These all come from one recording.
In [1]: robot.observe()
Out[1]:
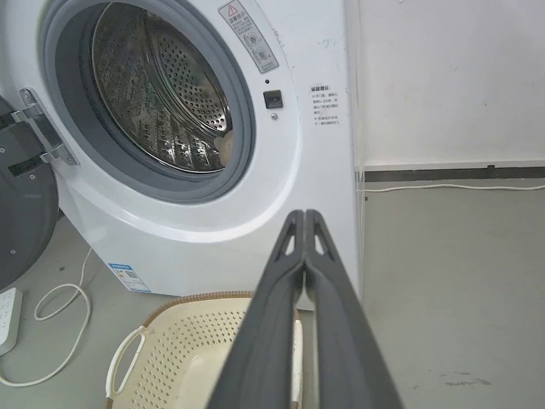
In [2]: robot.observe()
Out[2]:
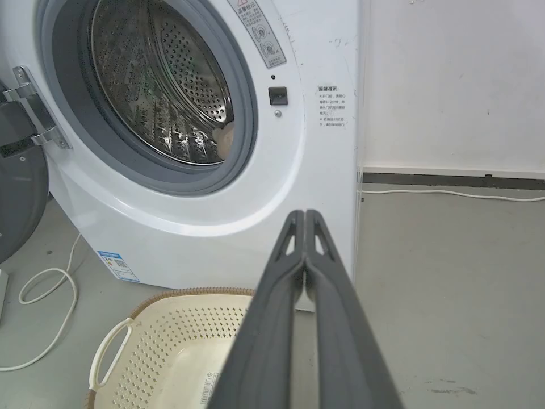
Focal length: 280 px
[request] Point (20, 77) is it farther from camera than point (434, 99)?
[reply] no
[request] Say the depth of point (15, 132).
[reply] The photo places point (15, 132) at a depth of 44.8 cm.
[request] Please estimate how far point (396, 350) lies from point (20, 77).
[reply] Measured point to point, point (396, 350) and point (20, 77) are 80.5 cm apart.
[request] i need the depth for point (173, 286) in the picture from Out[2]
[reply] The estimated depth of point (173, 286) in the picture from Out[2] from the camera is 69.8 cm.
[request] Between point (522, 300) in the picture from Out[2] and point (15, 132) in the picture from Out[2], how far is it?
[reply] The real-world distance between point (15, 132) in the picture from Out[2] and point (522, 300) in the picture from Out[2] is approximately 100.5 cm.
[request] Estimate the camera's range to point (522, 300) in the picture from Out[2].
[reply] The distance from the camera to point (522, 300) in the picture from Out[2] comes out to 55.3 cm.
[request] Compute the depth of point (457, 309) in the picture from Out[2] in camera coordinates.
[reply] Point (457, 309) in the picture from Out[2] lies at roughly 57.0 cm from the camera.
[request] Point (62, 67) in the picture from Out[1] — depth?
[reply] The distance from the camera to point (62, 67) in the picture from Out[1] is 43.4 cm.
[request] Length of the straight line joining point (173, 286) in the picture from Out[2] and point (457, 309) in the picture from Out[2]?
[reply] The straight-line distance between point (173, 286) in the picture from Out[2] and point (457, 309) in the picture from Out[2] is 65.4 cm.
